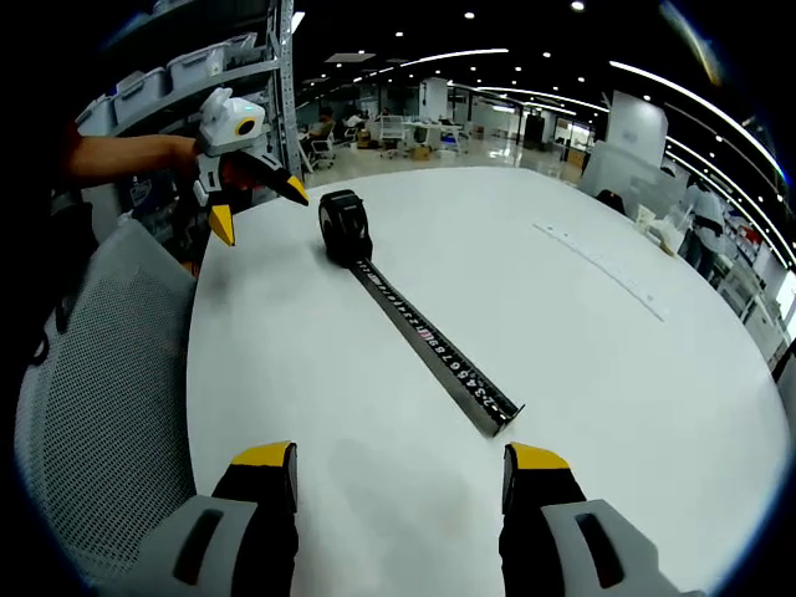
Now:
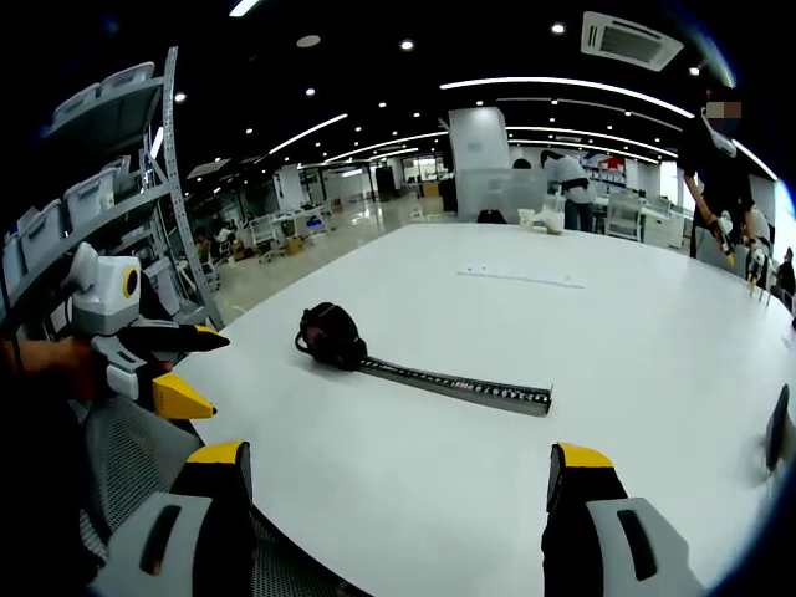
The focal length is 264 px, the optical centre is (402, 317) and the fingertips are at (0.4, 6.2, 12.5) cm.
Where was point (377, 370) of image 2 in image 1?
[365, 276]
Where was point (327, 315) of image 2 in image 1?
[339, 201]
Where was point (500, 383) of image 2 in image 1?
[468, 360]
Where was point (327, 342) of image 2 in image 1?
[333, 229]
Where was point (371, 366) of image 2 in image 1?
[363, 270]
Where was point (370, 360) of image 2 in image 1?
[367, 263]
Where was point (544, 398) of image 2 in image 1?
[503, 413]
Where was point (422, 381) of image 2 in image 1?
[395, 308]
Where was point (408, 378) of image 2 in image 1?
[385, 299]
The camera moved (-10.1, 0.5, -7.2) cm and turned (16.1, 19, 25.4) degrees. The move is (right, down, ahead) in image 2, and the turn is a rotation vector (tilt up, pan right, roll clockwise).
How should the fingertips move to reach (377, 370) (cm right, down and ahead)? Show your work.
In image 1: (365, 276)
Lens distortion: small
Without the rotation = (365, 276) rotated by (-16.1, -19, -25.4) degrees = (271, 392)
Shift in x = 271 - 377 = -106 px
Pixels from centre = 271 - 402 = -131 px
Depth = (focal length * move right - pixels from centre * move ahead) / shift = (264 * (-10.1) - (-131) * (-7.2)) / (-106) = (-2666.4 - 943.2) / (-106) = -3609.6 / (-106) = 34.1 cm
Right of the camera = (x - centre x) * depth / focal length = (377 - 402) * 34.1 / 264 = -3.2 cm
Down from the camera = (y - centre y) * depth / focal length = (370 - 317) * 34.1 / 264 = 6.8 cm
From the fingertips = (right, down, depth) - fingertips = (-3.2, 6.8, 34.1) - (0.4, 6.2, 12.5) = (-3.6, 0.6, 21.6) cm
Would the fingertips close on that exact spot? no
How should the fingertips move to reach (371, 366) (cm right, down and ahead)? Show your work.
In image 1: (363, 270)
Lens distortion: small
Without the rotation = (363, 270) rotated by (-16.1, -19, -25.4) degrees = (266, 387)
Shift in x = 266 - 371 = -105 px
Pixels from centre = 266 - 402 = -136 px
Depth = (focal length * move right - pixels from centre * move ahead) / shift = (264 * (-10.1) - (-136) * (-7.2)) / (-105) = (-2666.4 - 979.2) / (-105) = -3645.6 / (-105) = 34.7 cm
Right of the camera = (x - centre x) * depth / focal length = (371 - 402) * 34.7 / 264 = -4.1 cm
Down from the camera = (y - centre y) * depth / focal length = (366 - 317) * 34.7 / 264 = 6.4 cm
From the fingertips = (right, down, depth) - fingertips = (-4.1, 6.4, 34.7) - (0.4, 6.2, 12.5) = (-4.5, 0.2, 22.2) cm
Would the fingertips close on that exact spot? no
